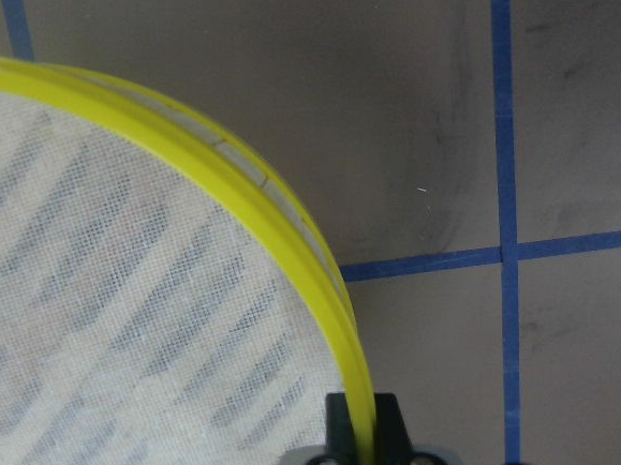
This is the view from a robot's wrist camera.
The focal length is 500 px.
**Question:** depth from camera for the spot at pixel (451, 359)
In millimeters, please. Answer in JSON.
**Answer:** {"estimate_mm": 293}

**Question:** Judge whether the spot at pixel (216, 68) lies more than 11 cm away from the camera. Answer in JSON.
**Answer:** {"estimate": true}

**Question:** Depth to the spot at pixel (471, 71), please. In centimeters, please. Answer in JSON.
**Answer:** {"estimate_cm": 25.8}

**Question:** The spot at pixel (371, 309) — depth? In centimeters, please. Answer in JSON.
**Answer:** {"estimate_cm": 28.4}

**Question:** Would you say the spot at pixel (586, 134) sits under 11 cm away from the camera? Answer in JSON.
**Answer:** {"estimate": false}

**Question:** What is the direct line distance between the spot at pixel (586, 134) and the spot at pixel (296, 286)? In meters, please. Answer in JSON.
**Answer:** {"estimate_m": 0.223}

